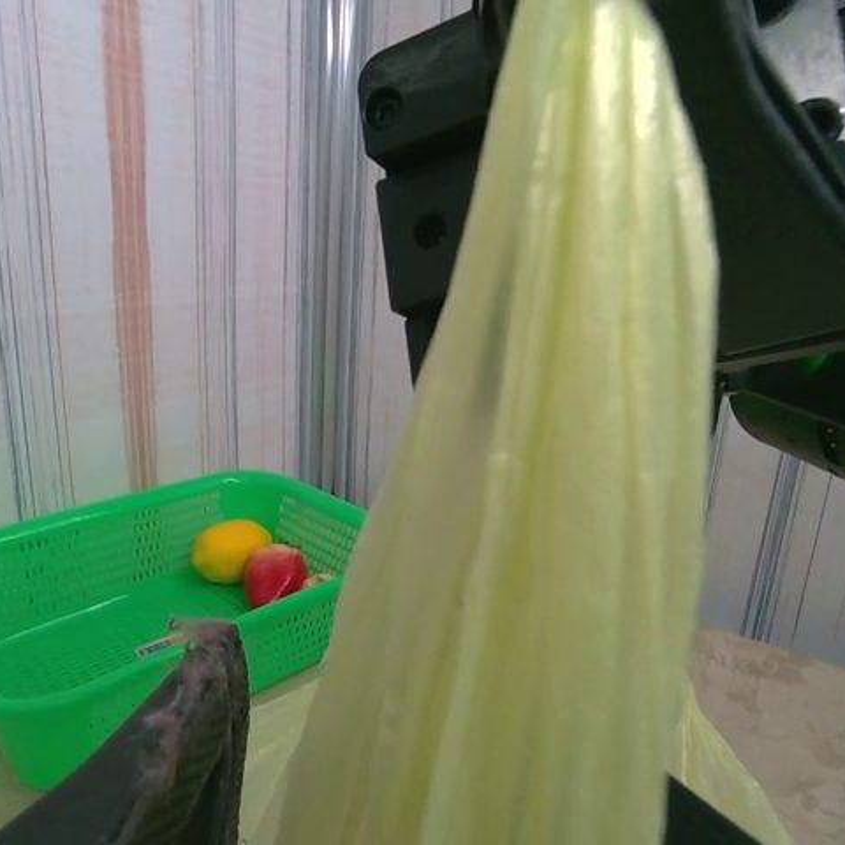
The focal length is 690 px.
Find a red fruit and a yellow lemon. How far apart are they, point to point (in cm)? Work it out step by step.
Red fruit: at (277, 571), depth ≈ 65.4 cm
Yellow lemon: at (222, 550), depth ≈ 68.7 cm
Gap in the image plane ≈ 6.0 cm
Depth gap = 68.7 - 65.4 = 3.3 cm
Straight-line distance = √(gap in the image plane² + depth gap²) = √(6.0² + 3.3²) = 6.8 cm
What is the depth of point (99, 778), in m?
0.063
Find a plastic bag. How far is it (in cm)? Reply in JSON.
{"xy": [495, 703], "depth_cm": 6.6}
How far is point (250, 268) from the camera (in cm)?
82.1
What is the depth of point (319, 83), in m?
0.837
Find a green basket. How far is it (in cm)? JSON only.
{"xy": [34, 615], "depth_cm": 61.5}
